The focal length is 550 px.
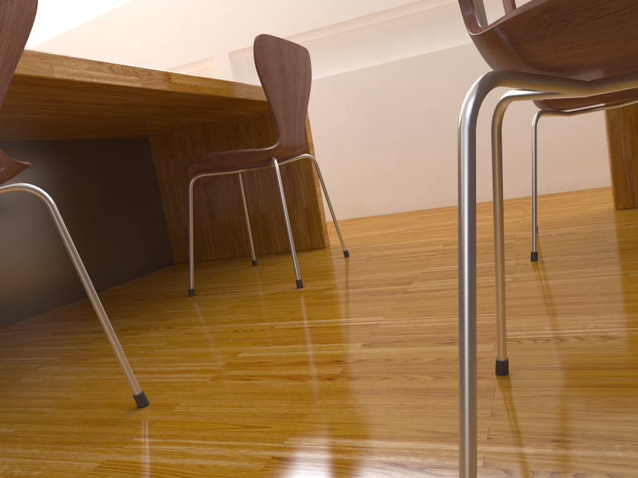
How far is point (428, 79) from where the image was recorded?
2.83 meters

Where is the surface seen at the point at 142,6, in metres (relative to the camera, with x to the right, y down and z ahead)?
(-1.07, -1.41, 3.36)

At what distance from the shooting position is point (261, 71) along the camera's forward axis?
1475 millimetres

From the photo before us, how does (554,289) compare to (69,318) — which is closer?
(554,289)

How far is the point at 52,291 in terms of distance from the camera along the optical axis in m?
1.84

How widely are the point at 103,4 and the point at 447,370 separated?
3.65 m

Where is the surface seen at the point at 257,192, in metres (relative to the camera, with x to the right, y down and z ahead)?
(-0.25, -0.19, 2.23)

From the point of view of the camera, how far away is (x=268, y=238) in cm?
225

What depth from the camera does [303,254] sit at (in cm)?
209

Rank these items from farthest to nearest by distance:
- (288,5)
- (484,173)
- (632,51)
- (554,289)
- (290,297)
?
1. (288,5)
2. (484,173)
3. (290,297)
4. (554,289)
5. (632,51)

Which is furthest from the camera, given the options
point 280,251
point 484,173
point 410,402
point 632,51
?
point 484,173

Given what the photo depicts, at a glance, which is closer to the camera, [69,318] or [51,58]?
[51,58]

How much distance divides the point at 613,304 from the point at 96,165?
1792mm

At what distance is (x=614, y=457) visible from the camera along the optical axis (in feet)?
1.74

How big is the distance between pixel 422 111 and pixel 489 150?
40 cm

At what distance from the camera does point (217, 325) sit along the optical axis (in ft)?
4.16

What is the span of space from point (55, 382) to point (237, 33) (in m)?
2.56

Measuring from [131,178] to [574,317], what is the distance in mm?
1814

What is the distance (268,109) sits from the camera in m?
2.07

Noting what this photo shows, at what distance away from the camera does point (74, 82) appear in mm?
1075

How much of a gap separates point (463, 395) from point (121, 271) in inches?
77.3

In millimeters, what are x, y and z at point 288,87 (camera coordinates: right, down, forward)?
(-89, -439, 1600)

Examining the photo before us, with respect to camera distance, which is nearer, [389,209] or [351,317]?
[351,317]
